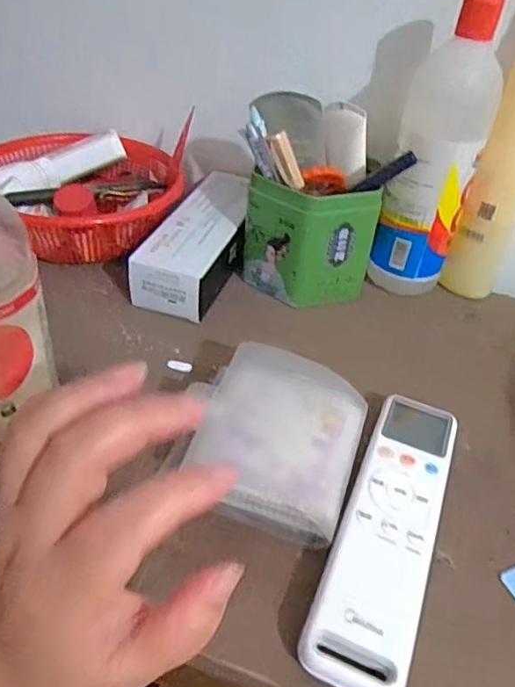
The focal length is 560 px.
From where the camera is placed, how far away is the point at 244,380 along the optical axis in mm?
322

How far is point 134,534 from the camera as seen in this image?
170 mm

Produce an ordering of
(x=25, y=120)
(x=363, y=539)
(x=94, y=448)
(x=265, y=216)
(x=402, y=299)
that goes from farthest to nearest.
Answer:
(x=25, y=120) → (x=402, y=299) → (x=265, y=216) → (x=363, y=539) → (x=94, y=448)

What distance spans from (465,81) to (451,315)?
0.554 ft

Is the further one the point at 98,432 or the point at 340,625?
the point at 340,625

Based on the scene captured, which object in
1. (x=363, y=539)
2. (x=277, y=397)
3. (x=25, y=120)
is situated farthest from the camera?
(x=25, y=120)

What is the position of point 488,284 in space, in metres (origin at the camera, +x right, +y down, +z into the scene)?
(0.189, -0.049, 0.460)

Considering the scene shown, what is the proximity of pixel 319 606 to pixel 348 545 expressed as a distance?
0.116ft

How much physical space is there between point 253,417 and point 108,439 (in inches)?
5.32

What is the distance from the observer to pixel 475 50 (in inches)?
14.33

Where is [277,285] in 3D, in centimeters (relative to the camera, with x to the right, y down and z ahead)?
(1.5, -4.5, 43.4)

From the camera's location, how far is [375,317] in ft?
1.437

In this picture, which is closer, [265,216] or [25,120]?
[265,216]

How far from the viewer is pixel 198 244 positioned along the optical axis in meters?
0.418

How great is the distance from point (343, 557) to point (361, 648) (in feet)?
0.132

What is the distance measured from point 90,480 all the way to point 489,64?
0.360 m

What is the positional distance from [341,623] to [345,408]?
0.121 meters

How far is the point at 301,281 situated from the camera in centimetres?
42.2

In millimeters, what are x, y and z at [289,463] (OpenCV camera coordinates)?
(17, 63, 292)

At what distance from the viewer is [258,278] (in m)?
0.442

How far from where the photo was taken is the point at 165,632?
0.186m

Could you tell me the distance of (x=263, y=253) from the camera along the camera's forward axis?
0.429 metres

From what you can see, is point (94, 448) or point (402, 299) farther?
point (402, 299)
